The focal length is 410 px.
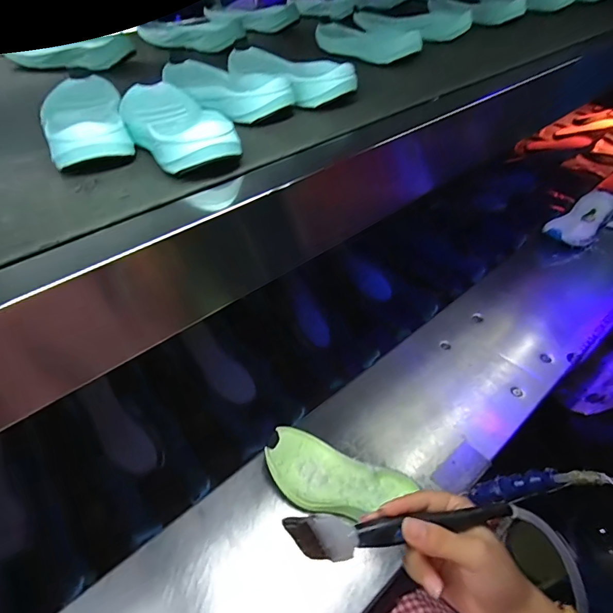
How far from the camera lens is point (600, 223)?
102.9 cm

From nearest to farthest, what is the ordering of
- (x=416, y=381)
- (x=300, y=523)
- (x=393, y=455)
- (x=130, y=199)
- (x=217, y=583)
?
(x=300, y=523) → (x=130, y=199) → (x=217, y=583) → (x=393, y=455) → (x=416, y=381)

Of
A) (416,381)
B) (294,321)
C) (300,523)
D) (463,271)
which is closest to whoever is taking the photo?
(300,523)

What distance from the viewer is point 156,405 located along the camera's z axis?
714 millimetres

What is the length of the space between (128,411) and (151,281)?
8.81 inches

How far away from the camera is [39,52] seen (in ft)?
2.235

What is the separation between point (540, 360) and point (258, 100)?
2.154ft

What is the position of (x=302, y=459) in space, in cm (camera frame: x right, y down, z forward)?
(-0.5, 21.7, 58.5)

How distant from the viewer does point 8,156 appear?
44.6 cm

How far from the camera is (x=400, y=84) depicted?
0.663 metres

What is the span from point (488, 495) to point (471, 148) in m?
0.788

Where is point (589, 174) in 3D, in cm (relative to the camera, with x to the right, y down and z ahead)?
(94.3, -43.9, 137.2)

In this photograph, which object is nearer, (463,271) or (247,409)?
(247,409)

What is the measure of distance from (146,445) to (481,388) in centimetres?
57.2

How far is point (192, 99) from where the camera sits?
0.491 metres

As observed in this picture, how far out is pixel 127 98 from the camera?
482mm

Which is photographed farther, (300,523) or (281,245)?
(281,245)

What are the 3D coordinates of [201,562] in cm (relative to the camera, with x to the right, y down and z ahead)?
(-13.4, 32.8, 52.7)

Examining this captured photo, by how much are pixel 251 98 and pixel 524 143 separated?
4.821 ft

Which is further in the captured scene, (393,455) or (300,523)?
(393,455)

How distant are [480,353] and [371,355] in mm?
202

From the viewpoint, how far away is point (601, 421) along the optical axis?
2.561ft

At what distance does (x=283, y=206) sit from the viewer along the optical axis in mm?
759
